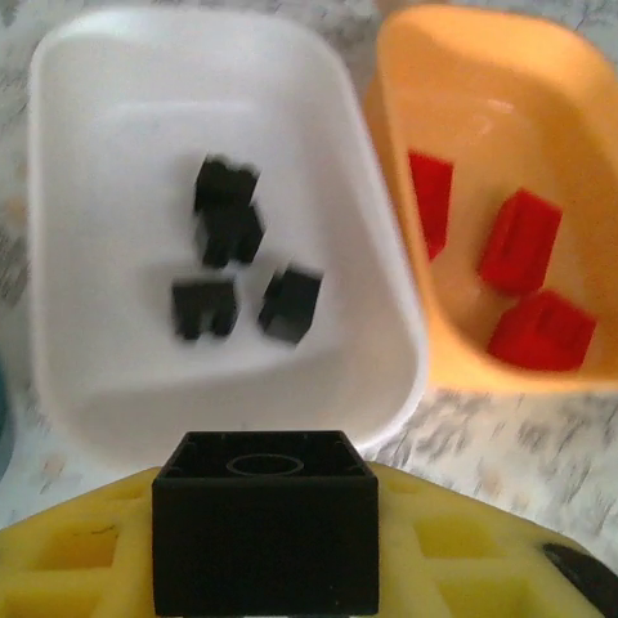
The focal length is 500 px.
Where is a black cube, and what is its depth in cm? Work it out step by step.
Pixel: (267, 522)
Opposite edges: (152, 524), (377, 524)
Size in pixels = 377 - 152 = 225 px
Real size ~ 2.8 cm
Distance = focal length * real size / size in pixels = 500 * 2.8 / 225 = 6.2 cm
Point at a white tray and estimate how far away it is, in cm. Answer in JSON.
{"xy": [125, 155], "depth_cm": 30.2}
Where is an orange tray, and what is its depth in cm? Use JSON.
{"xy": [563, 129], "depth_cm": 34.8}
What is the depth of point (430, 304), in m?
0.226
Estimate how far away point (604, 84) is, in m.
0.318
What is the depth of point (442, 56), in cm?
33.7
